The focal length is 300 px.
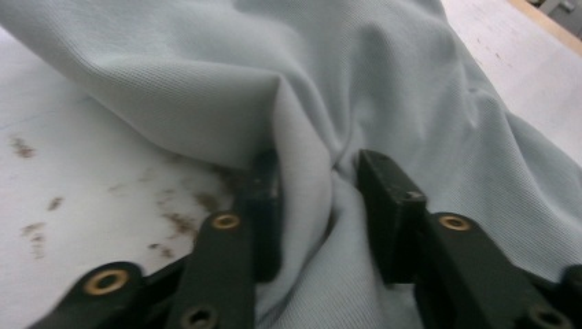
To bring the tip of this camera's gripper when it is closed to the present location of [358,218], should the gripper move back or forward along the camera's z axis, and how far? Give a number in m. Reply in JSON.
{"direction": "back", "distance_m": 0.024}

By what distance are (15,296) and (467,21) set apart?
1.017 ft

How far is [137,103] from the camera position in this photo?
0.078 metres

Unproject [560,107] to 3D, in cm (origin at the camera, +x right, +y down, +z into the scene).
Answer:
(19.2, -4.1, 21.1)

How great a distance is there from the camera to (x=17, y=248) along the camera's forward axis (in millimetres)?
81

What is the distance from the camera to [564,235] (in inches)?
3.83

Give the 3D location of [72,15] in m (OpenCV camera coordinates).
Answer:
(-0.059, -0.040, 0.079)

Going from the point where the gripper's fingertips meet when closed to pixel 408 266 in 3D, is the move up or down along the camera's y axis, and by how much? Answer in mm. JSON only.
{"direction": "down", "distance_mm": 19}

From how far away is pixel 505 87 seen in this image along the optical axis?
20.2 cm

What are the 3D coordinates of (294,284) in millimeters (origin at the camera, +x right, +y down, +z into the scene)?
(1, 31, 78)

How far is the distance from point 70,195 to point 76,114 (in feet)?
0.104

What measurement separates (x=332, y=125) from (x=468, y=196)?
0.058 m

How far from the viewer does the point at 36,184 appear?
0.295 ft

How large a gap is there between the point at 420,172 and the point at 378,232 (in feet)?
0.133

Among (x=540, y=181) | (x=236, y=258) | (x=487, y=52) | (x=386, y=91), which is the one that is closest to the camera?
(x=236, y=258)

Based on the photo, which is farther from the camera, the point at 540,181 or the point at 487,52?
the point at 487,52

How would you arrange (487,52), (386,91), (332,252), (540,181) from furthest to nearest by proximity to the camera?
1. (487,52)
2. (540,181)
3. (386,91)
4. (332,252)

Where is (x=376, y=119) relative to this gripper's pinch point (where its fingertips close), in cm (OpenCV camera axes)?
(2.3, -2.5, 0.1)

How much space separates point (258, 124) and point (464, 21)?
0.239 m

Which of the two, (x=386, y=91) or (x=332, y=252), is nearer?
(x=332, y=252)

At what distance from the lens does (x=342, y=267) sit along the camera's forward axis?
0.078 meters

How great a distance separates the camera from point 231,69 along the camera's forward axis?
3.22 inches

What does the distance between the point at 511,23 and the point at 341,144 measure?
27.1 cm

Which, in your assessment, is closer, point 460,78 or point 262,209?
point 262,209

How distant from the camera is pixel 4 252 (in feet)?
0.261

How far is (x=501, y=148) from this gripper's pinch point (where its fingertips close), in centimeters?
8.0

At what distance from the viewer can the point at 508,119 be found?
14.8cm
